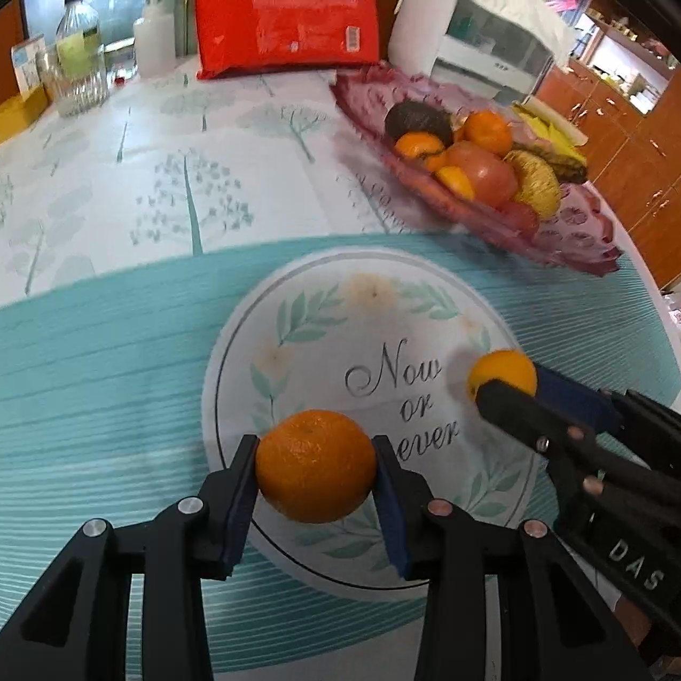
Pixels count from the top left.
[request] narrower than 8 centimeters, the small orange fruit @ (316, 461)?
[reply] yes
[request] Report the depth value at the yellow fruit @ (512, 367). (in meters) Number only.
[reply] 0.125
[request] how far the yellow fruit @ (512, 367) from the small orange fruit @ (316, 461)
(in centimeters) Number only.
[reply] 9.7
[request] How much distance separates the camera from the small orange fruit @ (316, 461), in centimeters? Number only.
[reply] 9.5
